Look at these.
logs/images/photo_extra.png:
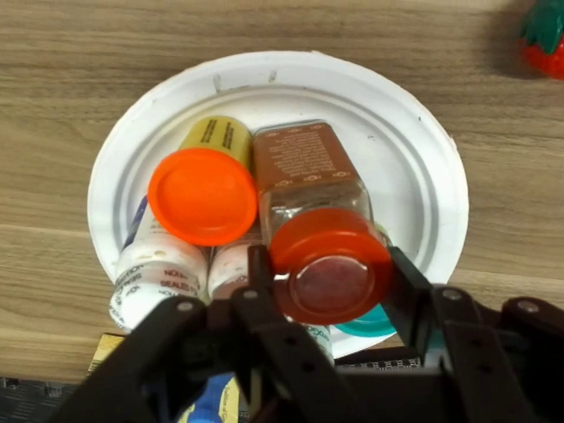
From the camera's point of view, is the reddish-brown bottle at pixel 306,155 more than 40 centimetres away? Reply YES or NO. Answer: NO.
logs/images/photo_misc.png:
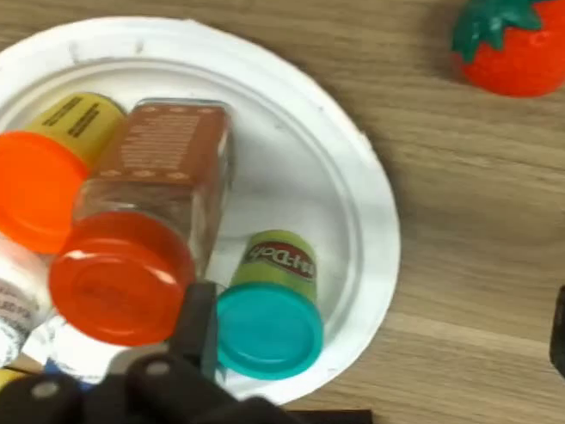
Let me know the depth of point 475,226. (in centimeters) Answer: 29 centimetres, roughly.
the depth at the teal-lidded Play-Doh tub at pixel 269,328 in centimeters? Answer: That's 26 centimetres.
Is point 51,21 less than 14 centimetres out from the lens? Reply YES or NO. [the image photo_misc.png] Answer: NO.
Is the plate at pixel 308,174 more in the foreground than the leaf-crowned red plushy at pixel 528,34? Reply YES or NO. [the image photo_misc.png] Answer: NO.
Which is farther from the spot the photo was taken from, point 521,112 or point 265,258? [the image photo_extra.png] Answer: The more distant is point 521,112.
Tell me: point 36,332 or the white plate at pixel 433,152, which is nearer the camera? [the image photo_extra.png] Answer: The white plate at pixel 433,152 is in front.
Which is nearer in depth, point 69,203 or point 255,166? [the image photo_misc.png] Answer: That's point 69,203.
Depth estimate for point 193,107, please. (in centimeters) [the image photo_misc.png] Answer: Looks like 26 centimetres.
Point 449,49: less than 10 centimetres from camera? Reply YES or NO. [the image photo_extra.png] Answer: NO.
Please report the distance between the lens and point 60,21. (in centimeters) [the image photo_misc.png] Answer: Point 60,21 sits about 26 centimetres away.
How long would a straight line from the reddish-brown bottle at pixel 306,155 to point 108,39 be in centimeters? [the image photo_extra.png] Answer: They're about 12 centimetres apart.
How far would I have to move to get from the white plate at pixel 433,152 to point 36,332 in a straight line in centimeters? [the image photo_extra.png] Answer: Straight line: 31 centimetres.
